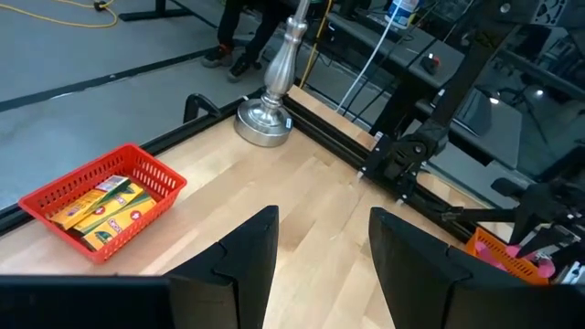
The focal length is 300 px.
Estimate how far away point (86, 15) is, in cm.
239.6
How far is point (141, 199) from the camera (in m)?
0.426
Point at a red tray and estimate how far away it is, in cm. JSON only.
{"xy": [129, 163], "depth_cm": 45.2}
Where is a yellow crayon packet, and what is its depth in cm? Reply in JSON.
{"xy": [112, 206], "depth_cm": 40.6}
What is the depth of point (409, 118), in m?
1.036
